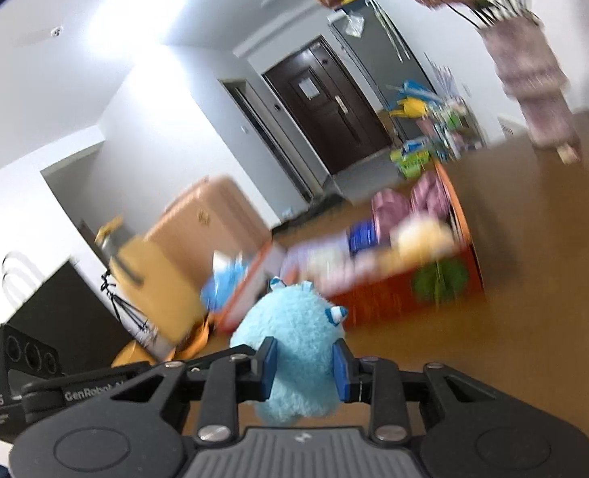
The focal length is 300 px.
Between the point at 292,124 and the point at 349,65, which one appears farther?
the point at 292,124

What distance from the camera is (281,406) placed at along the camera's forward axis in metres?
0.116

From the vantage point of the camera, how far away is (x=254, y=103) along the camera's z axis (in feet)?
12.778

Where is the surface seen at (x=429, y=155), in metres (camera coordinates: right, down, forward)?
(1.189, -0.775, 2.421)

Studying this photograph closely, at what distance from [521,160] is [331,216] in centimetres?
35.2

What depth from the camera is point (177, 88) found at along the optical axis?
2577 mm

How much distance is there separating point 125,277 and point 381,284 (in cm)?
53.1

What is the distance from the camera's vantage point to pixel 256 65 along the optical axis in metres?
4.260

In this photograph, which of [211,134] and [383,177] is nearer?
[211,134]

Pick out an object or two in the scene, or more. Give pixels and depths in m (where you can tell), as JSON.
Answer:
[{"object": "orange box", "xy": [388, 294], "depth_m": 0.266}, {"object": "toy shelf", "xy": [437, 132]}]

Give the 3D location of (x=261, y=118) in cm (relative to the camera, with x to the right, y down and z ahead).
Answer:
(-45.8, -166.9, 388.8)

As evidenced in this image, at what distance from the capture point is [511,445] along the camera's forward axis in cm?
3.8

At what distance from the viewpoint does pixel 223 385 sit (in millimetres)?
75

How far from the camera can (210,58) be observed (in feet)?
10.776

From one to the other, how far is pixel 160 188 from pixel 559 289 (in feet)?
11.643

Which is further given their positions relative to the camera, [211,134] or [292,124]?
[292,124]

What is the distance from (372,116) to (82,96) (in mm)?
3895

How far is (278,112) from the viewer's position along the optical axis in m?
4.330
